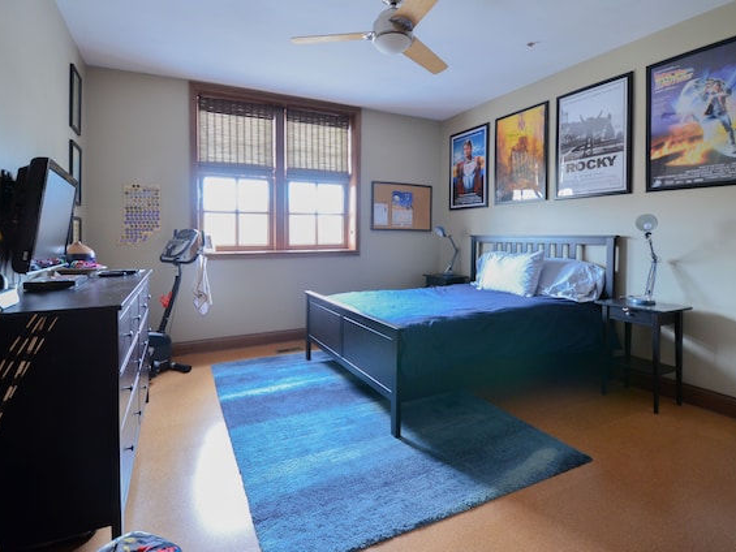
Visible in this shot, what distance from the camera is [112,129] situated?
12.0 ft

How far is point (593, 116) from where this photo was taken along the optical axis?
11.0ft

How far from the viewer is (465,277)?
479 centimetres

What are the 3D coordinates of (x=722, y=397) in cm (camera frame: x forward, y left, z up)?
(265, -238, -82)

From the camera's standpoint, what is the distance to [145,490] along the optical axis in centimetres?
185

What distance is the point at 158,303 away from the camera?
3.91m

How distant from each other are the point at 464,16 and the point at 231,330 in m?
3.50

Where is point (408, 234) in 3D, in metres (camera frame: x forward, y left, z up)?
(5.14, -0.53, 0.54)

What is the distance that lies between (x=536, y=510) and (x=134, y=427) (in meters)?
1.87

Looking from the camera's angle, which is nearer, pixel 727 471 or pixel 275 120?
pixel 727 471

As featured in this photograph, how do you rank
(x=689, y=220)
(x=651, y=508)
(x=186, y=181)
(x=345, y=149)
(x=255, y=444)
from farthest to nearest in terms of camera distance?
(x=345, y=149) > (x=186, y=181) > (x=689, y=220) > (x=255, y=444) > (x=651, y=508)

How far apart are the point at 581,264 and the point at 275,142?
3289 millimetres

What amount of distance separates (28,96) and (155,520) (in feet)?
7.25

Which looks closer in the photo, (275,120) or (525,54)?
(525,54)

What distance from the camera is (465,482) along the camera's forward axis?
1894 mm

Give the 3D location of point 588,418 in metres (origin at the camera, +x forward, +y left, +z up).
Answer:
(2.57, -1.44, -0.93)

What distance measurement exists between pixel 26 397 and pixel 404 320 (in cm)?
177

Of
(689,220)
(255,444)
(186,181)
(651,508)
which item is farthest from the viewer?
(186,181)

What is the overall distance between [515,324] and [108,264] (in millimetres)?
3576

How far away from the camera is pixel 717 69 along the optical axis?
8.58 feet

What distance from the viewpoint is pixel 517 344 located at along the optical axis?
8.97ft

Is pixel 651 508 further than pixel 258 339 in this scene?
No

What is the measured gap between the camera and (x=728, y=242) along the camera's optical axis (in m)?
2.60
